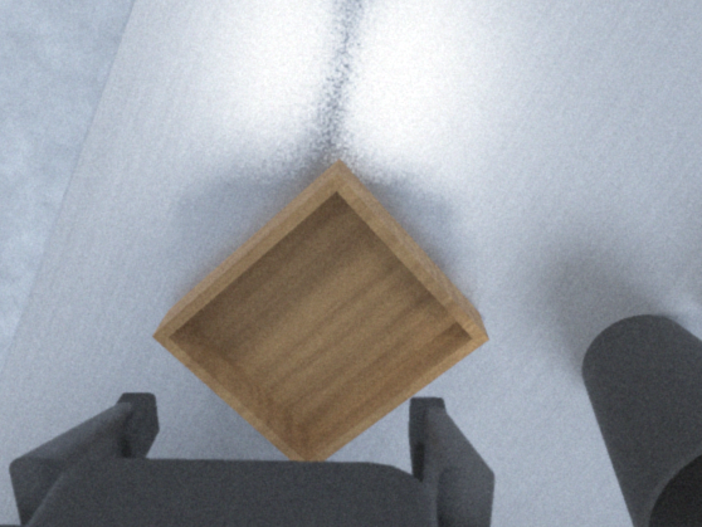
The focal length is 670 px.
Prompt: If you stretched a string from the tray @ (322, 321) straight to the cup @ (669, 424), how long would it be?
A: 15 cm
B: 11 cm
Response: A

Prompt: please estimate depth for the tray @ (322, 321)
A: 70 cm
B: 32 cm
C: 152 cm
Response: B

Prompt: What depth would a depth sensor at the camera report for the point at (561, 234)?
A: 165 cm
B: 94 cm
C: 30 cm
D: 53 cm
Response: C

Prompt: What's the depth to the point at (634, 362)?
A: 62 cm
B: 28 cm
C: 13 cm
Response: B

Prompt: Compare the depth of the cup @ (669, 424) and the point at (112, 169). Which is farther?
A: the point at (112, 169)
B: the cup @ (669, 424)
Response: A

